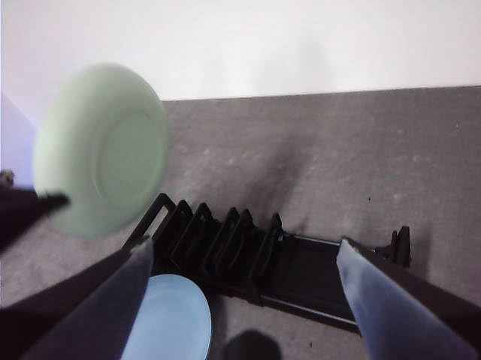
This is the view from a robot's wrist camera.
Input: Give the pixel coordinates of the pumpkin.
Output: not in view
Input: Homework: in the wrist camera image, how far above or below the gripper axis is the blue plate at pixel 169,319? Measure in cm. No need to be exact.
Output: down: 31 centimeters
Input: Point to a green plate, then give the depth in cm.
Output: 101,151, 31 centimeters
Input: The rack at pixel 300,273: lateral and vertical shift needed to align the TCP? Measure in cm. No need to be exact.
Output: right: 8 centimeters, down: 23 centimeters
